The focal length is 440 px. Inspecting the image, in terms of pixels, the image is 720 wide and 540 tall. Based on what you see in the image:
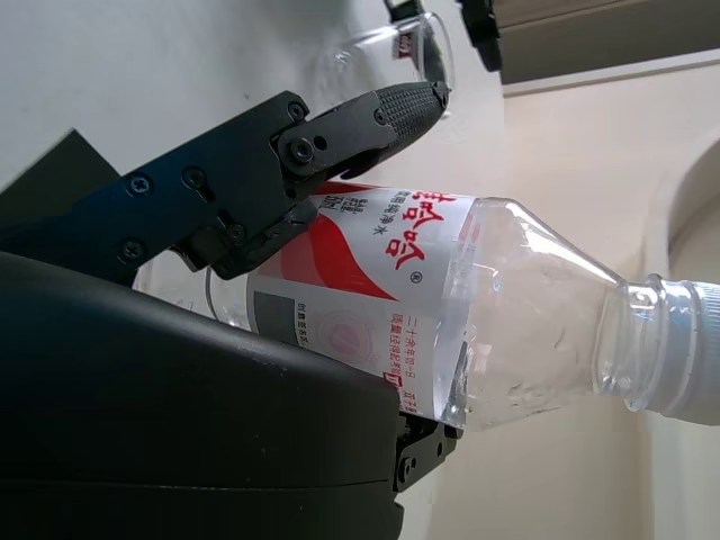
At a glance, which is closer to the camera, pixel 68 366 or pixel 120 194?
pixel 68 366

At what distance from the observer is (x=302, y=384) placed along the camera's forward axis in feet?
0.223

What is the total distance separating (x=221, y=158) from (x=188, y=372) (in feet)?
0.136

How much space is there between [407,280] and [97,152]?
16.9 cm

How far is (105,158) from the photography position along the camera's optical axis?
19.4 cm

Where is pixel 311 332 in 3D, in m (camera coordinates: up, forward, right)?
(-0.014, 0.102, -0.013)

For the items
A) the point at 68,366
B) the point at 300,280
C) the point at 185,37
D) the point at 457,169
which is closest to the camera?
the point at 68,366

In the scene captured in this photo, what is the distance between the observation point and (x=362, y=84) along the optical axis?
0.336 meters

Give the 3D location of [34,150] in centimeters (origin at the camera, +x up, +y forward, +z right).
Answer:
(4.7, 17.1, -13.1)

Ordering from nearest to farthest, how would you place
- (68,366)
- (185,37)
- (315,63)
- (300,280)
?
(68,366) < (300,280) < (185,37) < (315,63)

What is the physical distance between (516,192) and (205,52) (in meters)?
0.717

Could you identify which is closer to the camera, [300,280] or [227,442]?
[227,442]

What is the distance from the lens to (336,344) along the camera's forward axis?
3.93 inches

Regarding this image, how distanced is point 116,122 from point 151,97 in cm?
2.4

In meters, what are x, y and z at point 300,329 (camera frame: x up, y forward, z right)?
(-0.013, 0.103, -0.016)

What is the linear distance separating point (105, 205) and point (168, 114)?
0.583 ft

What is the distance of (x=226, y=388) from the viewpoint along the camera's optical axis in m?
0.060

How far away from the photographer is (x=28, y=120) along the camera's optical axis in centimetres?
16.9

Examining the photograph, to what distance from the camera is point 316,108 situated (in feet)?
1.093

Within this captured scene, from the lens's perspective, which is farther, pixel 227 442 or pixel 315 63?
pixel 315 63

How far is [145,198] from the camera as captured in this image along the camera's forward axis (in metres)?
0.073

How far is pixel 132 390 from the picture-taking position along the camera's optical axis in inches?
2.06
